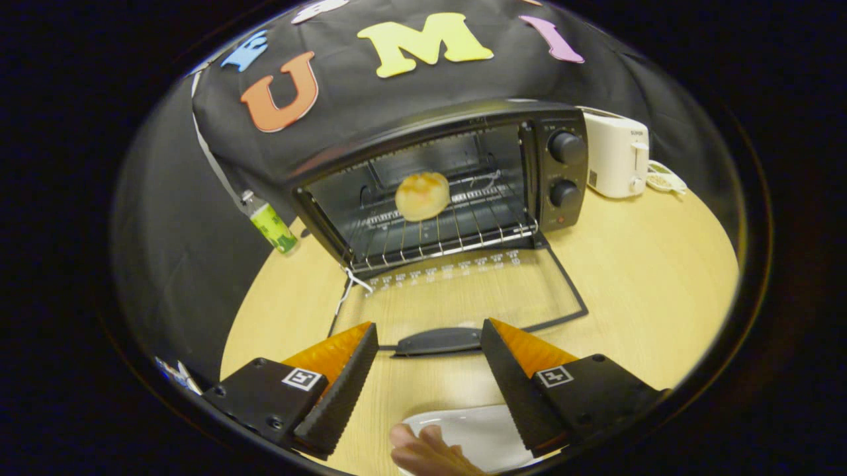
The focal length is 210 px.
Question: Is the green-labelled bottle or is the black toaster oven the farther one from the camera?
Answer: the green-labelled bottle

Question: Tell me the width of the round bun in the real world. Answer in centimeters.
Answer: 6.6 cm

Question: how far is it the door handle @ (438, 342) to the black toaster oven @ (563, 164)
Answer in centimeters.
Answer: 22.8 cm

